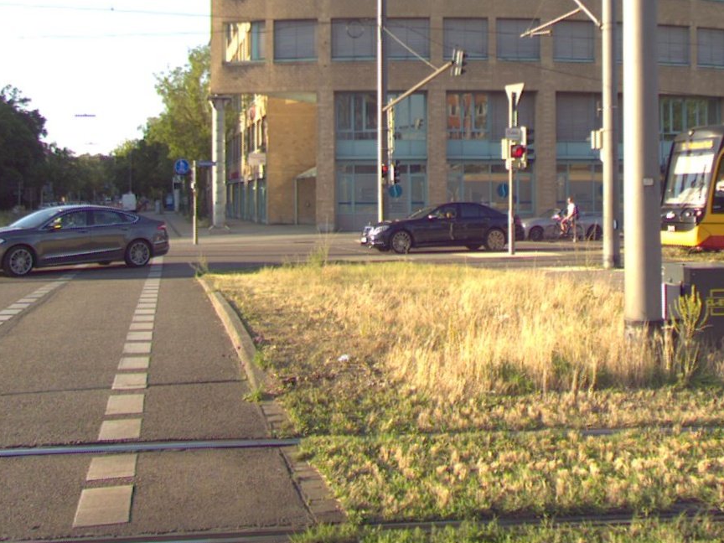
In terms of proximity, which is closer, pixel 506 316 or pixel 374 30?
pixel 506 316

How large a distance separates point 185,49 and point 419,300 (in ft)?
141

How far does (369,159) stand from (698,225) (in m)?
22.3

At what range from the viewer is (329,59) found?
4026 centimetres

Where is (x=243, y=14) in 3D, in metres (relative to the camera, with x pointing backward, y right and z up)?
(-40.65, -5.93, 12.42)

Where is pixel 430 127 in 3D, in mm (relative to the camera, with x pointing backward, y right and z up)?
(-40347, 3335, 6825)

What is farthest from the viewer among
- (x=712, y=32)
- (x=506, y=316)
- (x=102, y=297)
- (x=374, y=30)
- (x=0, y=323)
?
(x=712, y=32)

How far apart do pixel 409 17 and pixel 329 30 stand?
3.97 m

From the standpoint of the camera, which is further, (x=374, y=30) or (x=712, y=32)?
(x=712, y=32)

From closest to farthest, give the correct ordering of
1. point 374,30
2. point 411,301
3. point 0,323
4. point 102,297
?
1. point 0,323
2. point 411,301
3. point 102,297
4. point 374,30

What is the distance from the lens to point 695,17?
4213 centimetres

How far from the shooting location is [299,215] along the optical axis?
5228cm

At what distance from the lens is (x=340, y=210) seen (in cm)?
4162

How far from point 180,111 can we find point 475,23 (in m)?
20.4

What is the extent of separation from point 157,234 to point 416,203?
2272cm

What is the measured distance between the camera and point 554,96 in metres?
40.7

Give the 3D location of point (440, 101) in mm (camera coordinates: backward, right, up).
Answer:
(-40253, 3862, 8058)

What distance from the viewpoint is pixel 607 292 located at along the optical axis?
10986 millimetres

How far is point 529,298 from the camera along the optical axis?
423 inches

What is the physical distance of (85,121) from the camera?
2551 inches

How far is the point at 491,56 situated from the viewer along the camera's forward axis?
4019 cm

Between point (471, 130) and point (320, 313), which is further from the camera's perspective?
point (471, 130)

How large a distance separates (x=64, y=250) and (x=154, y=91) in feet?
115
